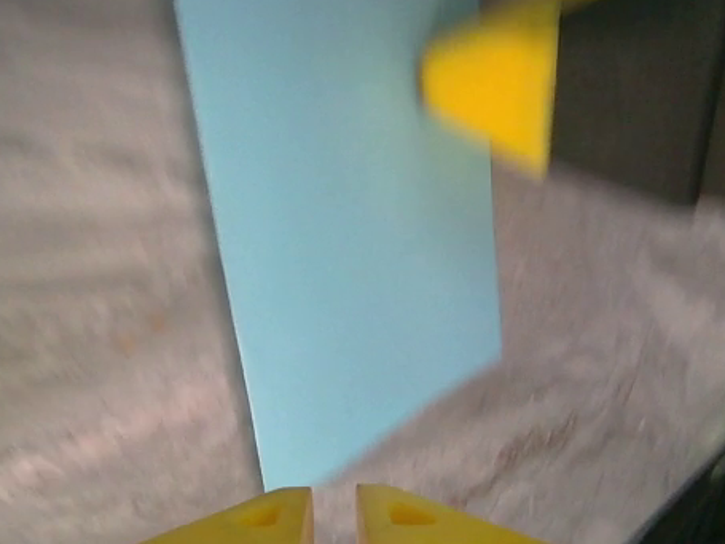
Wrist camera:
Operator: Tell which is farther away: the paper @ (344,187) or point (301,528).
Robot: The paper @ (344,187).
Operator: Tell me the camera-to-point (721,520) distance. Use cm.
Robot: 36.5cm.
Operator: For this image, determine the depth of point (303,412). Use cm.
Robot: 15.4cm.
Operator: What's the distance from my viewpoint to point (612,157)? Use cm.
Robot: 14.2cm.
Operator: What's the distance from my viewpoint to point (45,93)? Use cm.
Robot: 10.4cm.
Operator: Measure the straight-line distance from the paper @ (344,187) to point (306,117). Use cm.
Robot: 2.0cm.
